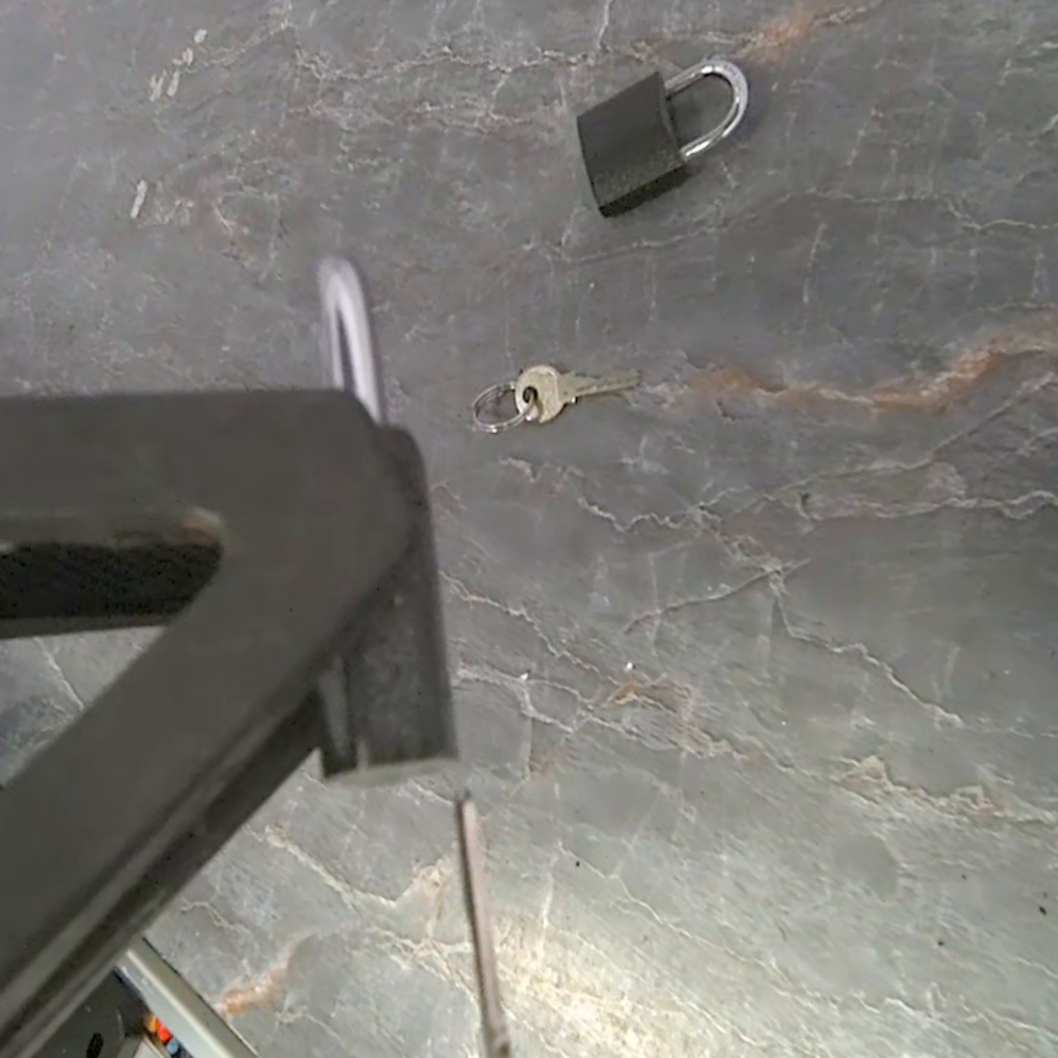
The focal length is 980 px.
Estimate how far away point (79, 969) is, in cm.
8.1
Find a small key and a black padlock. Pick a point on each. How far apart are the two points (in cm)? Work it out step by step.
Small key: pixel (551, 392), depth ~ 30.5 cm
Black padlock: pixel (630, 143), depth ~ 29.4 cm
Gap across the image ~ 7.2 cm
Depth gap = 30.5 - 29.4 = 1.1 cm
Distance = sqrt(gap across the image**2 + depth gap**2) = sqrt(7.2**2 + 1.1**2) = 7.3 cm
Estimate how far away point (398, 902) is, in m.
0.306
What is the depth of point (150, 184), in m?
0.416
